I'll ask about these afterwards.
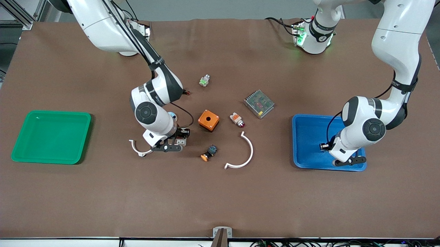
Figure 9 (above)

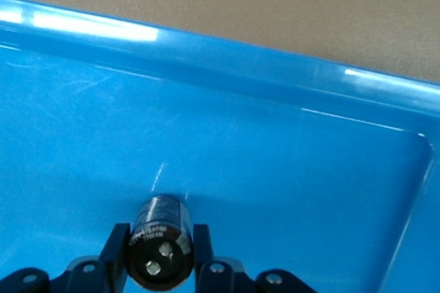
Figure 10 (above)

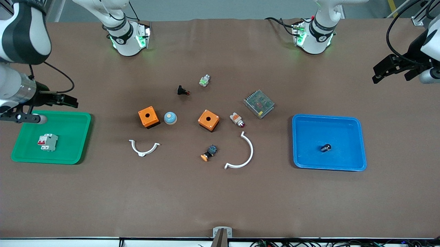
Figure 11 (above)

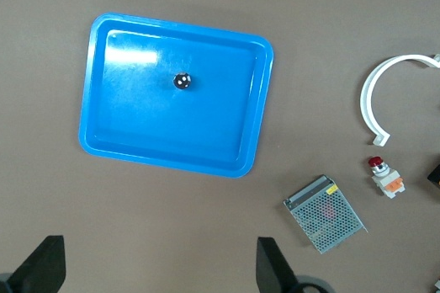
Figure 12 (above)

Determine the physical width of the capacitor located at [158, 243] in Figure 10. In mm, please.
Around 28mm
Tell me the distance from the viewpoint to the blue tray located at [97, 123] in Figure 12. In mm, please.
Around 638mm
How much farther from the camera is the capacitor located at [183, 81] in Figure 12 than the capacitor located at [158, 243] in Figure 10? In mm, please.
435mm
